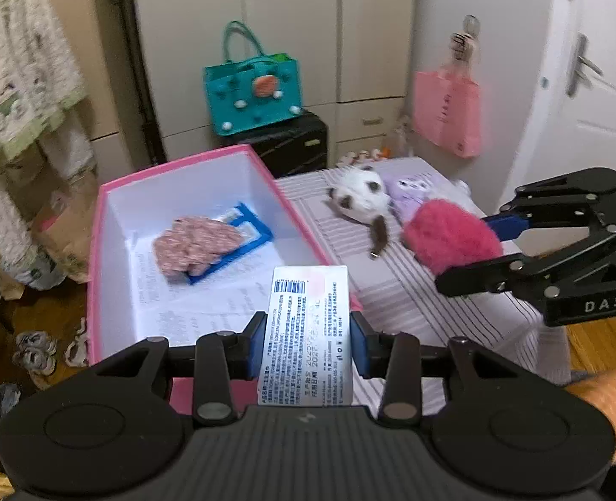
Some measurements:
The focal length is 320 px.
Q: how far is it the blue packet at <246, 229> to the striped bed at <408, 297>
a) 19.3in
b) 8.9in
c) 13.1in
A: b)
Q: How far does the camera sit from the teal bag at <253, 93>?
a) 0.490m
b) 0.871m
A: b)
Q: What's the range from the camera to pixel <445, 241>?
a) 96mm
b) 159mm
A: b)
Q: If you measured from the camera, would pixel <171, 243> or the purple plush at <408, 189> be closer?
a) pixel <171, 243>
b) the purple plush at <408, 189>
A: a)
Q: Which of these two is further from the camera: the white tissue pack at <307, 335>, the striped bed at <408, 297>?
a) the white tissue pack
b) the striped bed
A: b)
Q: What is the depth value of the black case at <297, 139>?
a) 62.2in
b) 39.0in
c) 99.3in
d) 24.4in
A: b)
